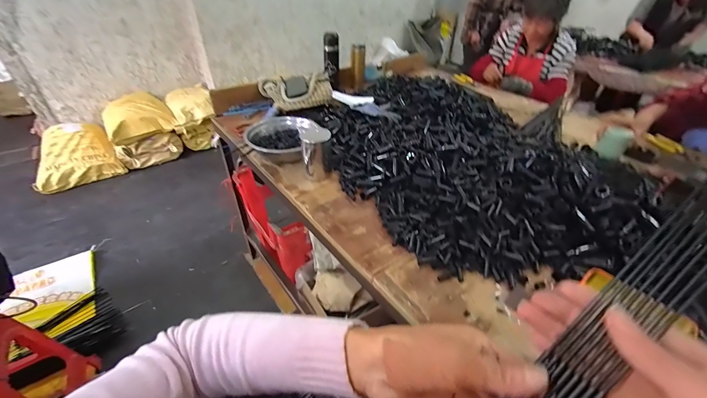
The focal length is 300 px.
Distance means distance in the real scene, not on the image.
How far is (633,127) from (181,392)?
3.813 ft

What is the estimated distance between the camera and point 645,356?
0.174 metres

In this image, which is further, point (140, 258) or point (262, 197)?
point (140, 258)

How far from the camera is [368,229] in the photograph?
66.7 centimetres

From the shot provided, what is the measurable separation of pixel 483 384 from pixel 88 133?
260.0 centimetres

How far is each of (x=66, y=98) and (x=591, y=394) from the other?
293.3 cm

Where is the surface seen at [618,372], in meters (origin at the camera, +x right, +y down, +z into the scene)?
(0.171, 0.112, 0.196)

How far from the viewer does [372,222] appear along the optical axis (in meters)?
0.680

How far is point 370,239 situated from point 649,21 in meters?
2.619

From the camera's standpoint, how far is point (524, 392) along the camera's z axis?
205mm

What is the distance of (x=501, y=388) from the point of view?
0.209m

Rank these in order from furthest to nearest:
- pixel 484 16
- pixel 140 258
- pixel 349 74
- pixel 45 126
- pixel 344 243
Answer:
pixel 484 16 > pixel 45 126 > pixel 140 258 > pixel 349 74 > pixel 344 243

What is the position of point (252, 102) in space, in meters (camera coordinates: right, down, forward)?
(-0.373, -0.358, 1.132)

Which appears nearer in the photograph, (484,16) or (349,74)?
(349,74)

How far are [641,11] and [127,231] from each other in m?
3.382

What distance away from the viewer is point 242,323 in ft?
1.036

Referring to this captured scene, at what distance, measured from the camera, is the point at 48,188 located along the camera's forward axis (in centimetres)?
174.9

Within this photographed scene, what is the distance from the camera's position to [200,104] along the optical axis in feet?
6.957

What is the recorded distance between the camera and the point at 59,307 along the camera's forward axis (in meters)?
1.277

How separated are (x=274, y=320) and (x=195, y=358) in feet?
0.291

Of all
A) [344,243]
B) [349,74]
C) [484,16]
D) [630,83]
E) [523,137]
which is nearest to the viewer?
[344,243]

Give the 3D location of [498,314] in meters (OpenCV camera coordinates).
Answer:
(0.245, 0.195, 0.514)

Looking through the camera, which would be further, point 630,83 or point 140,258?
point 630,83
